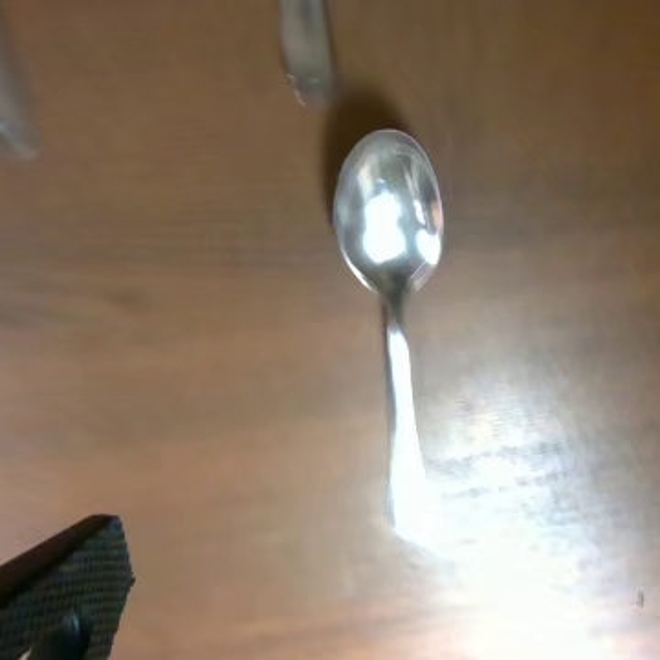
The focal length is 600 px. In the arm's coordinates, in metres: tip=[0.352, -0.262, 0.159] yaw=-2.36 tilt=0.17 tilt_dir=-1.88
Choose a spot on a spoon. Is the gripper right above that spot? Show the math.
Spoon: pixel (389, 217)
Going straight down, the gripper lands at: (334, 277)
Offset right in the image: about 0.022 m
Offset up in the image: about 0.026 m
Image right, in the arm's axes = (cos(yaw), sin(yaw)) = (cos(-2.36), sin(-2.36)) = (-0.710, -0.704)
Image up, in the arm's axes = (-sin(yaw), cos(yaw)) = (0.704, -0.710)
Move = offset right * image right + offset up * image up = 0.022 * (-0.710, -0.704) + 0.026 * (0.704, -0.710) = (0.003, -0.034) m
New position = tip + move = (0.352, -0.262) + (0.003, -0.034) = (0.355, -0.296) m
Length of the move = sqrt(0.003^2 + (-0.034)^2) = 0.034 m
Lined up (within 0.02 m)? 0.034 >= 0.02, so no
